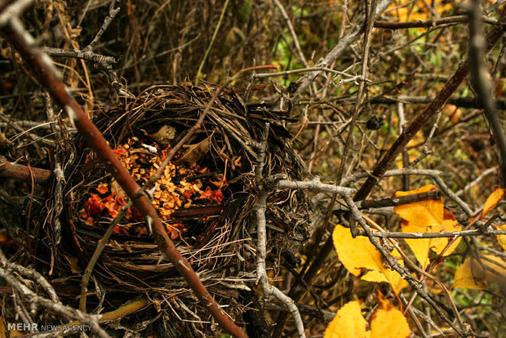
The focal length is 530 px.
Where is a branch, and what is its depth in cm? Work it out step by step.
Position in the image: (428, 22)
Edges: (375, 25), (495, 20)
Size in pixels = √((495 - 375)² + (25 - 20)²) = 120 px
Actual size ≈ 8.0 cm
Distance from the camera = focal length × actual size / size in pixels = 530 × 8.0 / 120 = 35.3 cm
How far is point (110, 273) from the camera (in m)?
0.280
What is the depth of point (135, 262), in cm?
28.9
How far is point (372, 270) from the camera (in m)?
0.303
